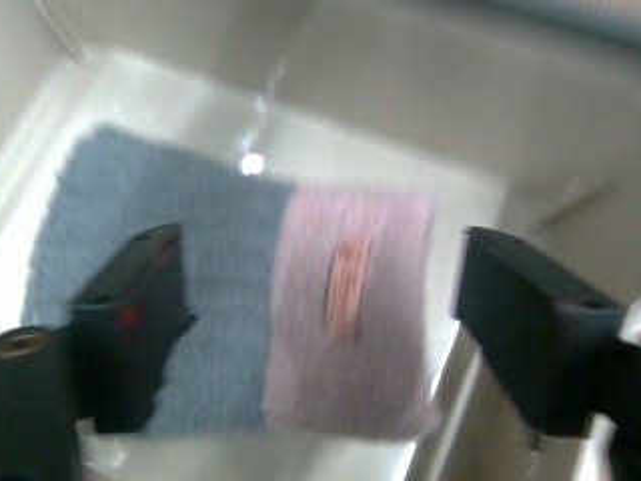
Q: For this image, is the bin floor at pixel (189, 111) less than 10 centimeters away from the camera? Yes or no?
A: no
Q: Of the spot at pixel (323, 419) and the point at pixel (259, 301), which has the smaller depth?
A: the spot at pixel (323, 419)
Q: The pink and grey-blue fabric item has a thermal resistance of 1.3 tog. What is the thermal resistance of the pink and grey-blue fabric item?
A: 1.3 tog
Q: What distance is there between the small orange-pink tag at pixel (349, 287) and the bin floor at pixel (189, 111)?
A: 12.3 centimeters
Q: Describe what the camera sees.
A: A fabric item, part grey-blue and part pink with a small orange-pink patch on the pink part, lies in a pale bin. Two dark gripper fingers reach in from the left and right sides of the view.
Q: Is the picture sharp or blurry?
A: Blurry
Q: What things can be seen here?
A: Grey-blue and pink fabric, orange-pink patch, pale bin, black gripper fingers
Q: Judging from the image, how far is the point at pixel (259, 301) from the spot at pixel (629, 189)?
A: 12.2 centimeters
